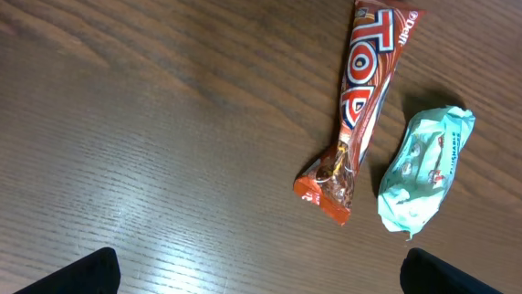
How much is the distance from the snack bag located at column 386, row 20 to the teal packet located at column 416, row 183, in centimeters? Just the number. 12.9
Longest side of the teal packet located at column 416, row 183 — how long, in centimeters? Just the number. 11.3
